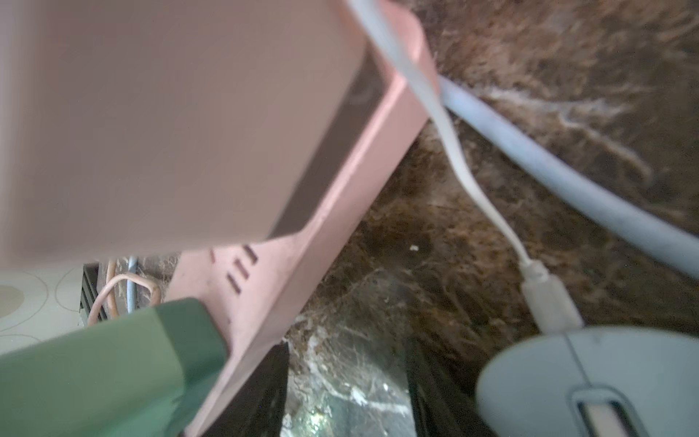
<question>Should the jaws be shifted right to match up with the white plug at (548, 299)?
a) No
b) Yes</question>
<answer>b)</answer>
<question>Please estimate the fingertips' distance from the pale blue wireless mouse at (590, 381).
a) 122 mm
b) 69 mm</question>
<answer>b)</answer>
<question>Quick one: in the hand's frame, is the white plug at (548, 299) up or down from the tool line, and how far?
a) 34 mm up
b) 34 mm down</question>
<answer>a)</answer>
